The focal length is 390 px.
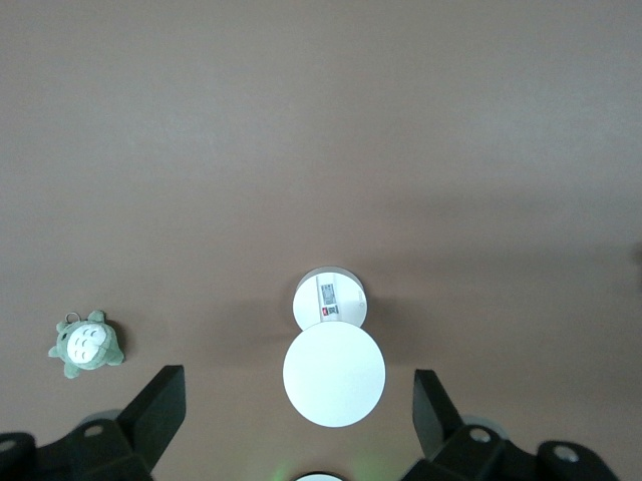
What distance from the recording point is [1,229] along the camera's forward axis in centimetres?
63.0

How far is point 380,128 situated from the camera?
0.595 metres

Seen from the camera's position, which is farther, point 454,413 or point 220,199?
point 220,199

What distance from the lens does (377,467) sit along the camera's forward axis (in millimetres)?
716

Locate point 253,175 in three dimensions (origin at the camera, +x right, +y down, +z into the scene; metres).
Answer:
(-0.111, -0.108, 0.610)

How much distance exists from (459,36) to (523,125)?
16.5 centimetres

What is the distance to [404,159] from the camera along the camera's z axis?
0.604 meters

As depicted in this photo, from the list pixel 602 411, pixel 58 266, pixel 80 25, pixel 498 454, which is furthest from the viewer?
pixel 602 411

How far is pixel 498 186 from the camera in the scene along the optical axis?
0.612m

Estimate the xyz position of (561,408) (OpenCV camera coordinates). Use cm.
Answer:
(42.2, 29.1, 68.5)

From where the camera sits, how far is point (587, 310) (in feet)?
2.134

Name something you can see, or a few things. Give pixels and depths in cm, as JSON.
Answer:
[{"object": "stand", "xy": [331, 351], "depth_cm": 44.8}]

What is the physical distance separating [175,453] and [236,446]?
4.55 inches

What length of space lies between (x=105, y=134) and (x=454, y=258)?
58.6 centimetres

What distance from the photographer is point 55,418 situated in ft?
2.297

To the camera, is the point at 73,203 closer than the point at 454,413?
No

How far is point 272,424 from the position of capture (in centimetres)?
70.0

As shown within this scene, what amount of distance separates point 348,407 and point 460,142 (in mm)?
420
